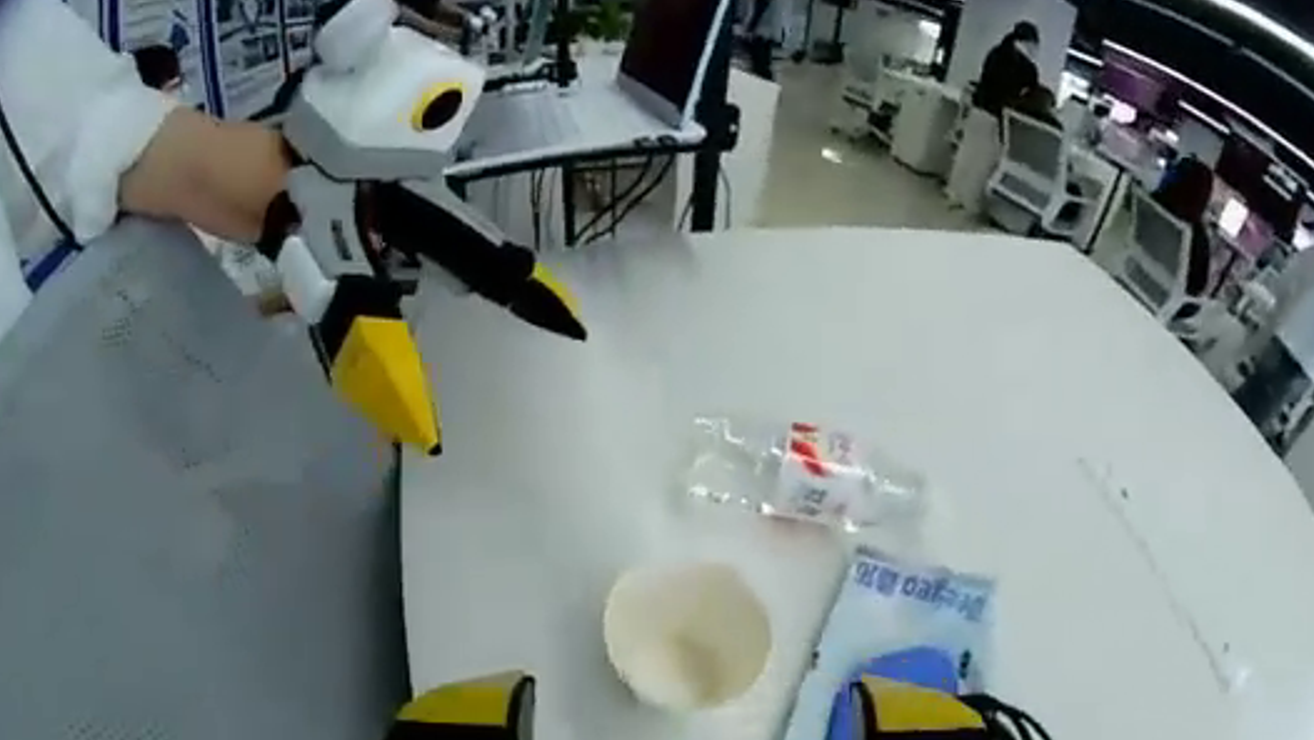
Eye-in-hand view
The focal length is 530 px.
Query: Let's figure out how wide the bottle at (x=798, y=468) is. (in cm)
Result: around 5.9 cm
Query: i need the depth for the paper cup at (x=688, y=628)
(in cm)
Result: around 23.2 cm
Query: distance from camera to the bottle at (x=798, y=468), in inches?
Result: around 12.0 in
